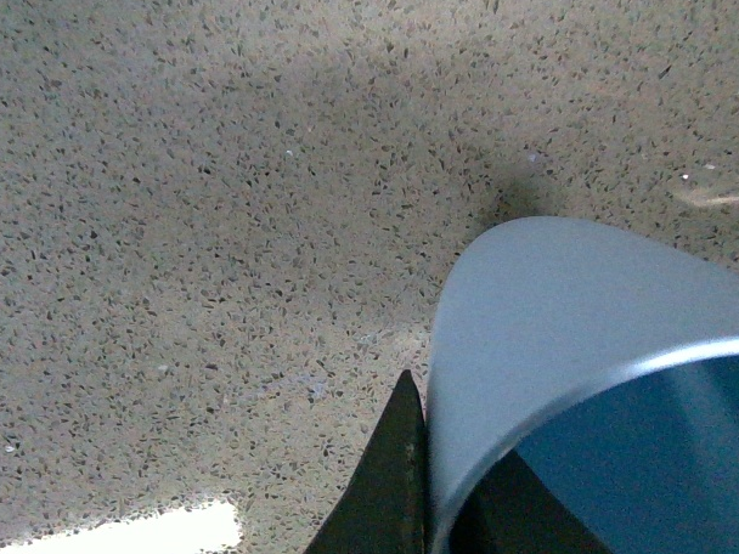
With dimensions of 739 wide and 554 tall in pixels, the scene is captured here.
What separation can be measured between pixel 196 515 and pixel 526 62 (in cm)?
21.6

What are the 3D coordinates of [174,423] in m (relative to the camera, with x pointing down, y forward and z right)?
(0.057, 0.187, -0.076)

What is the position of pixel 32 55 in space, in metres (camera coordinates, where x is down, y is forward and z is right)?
(-0.081, 0.178, -0.122)

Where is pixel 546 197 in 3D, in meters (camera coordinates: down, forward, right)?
(-0.030, 0.183, 0.067)

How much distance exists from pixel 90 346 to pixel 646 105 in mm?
229

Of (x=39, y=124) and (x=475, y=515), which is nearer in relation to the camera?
(x=475, y=515)

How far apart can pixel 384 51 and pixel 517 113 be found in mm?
55

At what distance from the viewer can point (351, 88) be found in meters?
0.182

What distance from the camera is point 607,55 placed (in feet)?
0.593

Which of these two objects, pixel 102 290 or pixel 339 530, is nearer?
pixel 339 530

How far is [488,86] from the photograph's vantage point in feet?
0.597

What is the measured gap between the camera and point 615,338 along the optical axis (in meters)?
0.063

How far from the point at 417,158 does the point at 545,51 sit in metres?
0.062

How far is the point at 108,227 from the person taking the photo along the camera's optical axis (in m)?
0.182

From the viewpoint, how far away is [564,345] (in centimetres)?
6.7

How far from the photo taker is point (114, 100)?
0.591 ft

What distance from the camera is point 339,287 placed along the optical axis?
186mm

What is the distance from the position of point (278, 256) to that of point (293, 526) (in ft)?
0.352

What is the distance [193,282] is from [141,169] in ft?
0.151

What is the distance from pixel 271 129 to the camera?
0.182 metres

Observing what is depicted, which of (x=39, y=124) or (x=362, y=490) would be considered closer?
(x=362, y=490)
